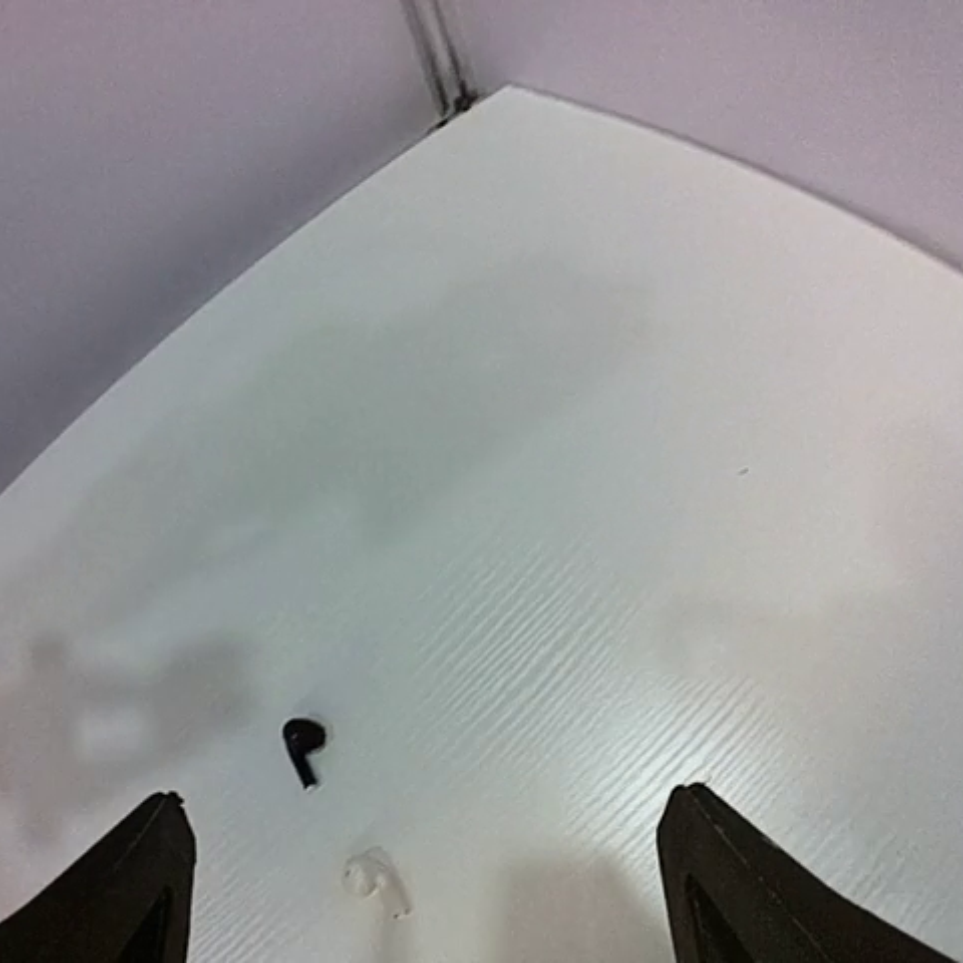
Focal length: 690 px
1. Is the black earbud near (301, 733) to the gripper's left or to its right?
The answer is left.
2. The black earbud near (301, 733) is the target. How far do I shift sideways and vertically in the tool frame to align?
It's 5.2 centimetres left and 13.4 centimetres down in the gripper's frame.
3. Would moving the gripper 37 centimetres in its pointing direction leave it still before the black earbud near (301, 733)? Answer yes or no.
no
